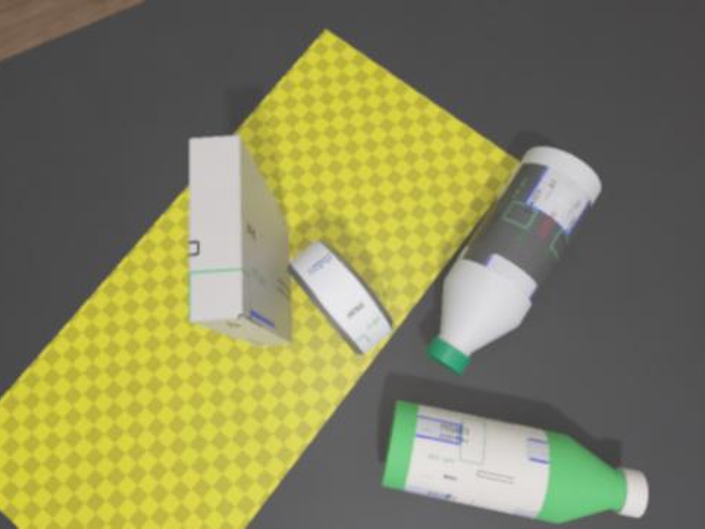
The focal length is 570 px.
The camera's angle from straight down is 13 deg.
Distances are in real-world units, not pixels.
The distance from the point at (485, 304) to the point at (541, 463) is 11 cm.
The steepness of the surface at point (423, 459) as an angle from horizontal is 8 deg.
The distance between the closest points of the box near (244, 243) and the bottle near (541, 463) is 9 cm.
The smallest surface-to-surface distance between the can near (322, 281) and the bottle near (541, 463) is 4 cm.
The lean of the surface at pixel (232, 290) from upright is 89 deg.
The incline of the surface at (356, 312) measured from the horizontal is 29 deg.
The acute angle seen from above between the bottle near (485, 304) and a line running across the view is 56 deg.
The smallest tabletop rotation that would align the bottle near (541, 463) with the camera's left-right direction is 12 deg.
